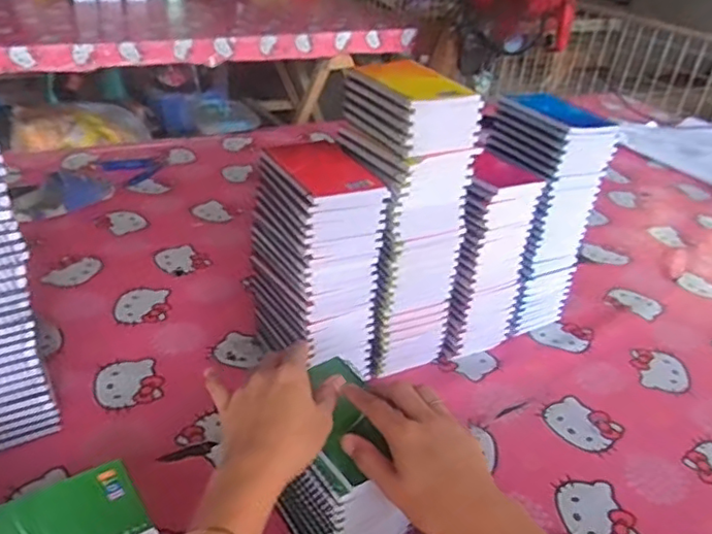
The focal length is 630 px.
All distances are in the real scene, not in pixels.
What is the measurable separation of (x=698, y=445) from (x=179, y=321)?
2.146 ft

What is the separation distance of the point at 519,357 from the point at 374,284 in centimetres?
25.6

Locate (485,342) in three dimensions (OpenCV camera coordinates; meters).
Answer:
(0.173, 0.101, 0.839)

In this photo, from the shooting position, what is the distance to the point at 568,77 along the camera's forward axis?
2.488 m

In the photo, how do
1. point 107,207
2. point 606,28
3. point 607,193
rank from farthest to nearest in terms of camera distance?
point 606,28 → point 607,193 → point 107,207

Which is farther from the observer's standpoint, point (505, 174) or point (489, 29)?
point (489, 29)

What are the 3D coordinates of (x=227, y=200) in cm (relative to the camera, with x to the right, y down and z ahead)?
(-23.6, -12.2, 115.2)

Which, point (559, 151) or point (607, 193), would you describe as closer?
point (559, 151)

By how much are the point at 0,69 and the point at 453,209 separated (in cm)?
185.5

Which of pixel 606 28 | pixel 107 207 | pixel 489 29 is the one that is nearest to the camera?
pixel 107 207

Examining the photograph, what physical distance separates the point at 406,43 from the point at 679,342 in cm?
212.8

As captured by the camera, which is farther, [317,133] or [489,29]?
[489,29]

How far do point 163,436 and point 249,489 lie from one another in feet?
0.895

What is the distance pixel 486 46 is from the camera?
254.2cm

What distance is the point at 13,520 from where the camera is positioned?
475mm

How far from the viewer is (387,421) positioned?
491 millimetres

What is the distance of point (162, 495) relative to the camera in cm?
59.3

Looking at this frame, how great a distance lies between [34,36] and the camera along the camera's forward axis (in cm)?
233.0

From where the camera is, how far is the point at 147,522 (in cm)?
48.8

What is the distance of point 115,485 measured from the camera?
0.509 m

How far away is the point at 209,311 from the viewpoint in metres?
0.856

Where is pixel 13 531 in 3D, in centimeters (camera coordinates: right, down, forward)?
(-25.4, 19.6, 46.6)

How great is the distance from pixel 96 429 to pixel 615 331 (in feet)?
2.307
